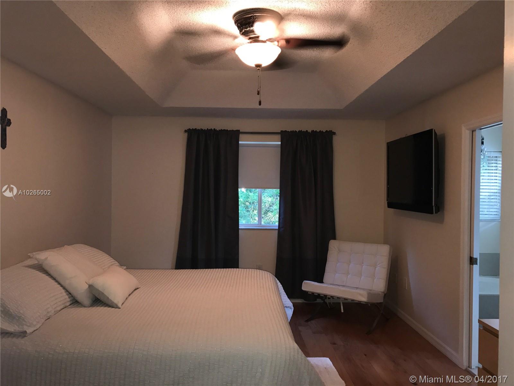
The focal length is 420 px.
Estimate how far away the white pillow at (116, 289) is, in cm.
312.5
